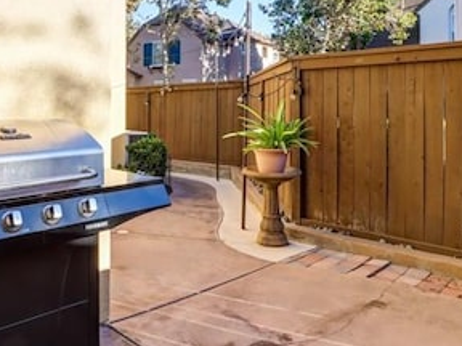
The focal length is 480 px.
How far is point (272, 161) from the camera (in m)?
4.50
